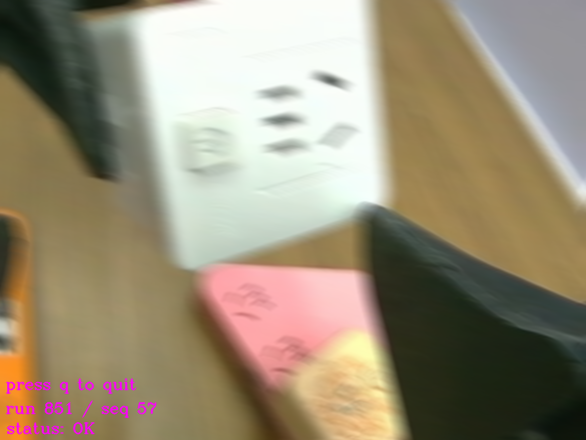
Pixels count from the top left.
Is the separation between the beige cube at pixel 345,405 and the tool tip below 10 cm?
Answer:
no
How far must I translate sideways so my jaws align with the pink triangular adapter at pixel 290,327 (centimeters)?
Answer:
5.7 to the right
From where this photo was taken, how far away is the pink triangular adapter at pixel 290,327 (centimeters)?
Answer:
38.2
